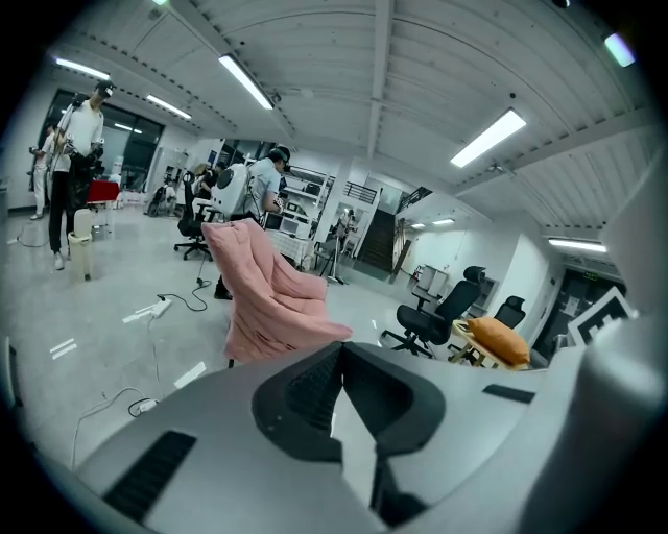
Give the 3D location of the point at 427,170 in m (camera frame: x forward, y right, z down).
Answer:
(2.712, 1.873, -2.008)

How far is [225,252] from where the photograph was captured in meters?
0.42

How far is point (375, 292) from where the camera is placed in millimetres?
3274

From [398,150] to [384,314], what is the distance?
3.00m

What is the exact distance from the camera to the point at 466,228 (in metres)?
3.56

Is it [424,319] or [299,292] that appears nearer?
[299,292]

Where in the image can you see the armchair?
(265,296)

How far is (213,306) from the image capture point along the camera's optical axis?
116.8cm

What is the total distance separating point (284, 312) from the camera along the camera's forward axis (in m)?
0.52

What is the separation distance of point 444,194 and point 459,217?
1563 mm

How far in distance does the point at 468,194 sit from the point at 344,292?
11.046 feet

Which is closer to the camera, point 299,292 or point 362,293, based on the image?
point 299,292

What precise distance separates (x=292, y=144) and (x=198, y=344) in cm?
411.5

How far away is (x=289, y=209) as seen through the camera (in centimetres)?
292.2

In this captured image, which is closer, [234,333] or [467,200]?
[234,333]

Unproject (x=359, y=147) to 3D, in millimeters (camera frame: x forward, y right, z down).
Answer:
(2871, 479, -2549)

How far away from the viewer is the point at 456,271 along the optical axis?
360.4 cm

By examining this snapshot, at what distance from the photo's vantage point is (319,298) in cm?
110.4
